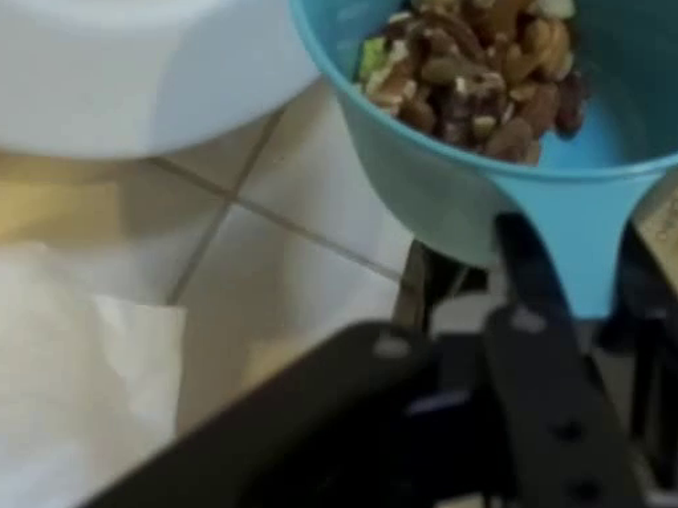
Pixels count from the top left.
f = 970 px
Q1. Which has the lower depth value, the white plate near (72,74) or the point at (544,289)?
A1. The point at (544,289) is nearer.

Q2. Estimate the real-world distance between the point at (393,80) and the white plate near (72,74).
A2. 88 millimetres or so.

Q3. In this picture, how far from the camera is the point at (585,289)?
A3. I'd estimate 147 millimetres.

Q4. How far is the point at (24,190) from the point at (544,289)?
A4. About 183 millimetres apart.

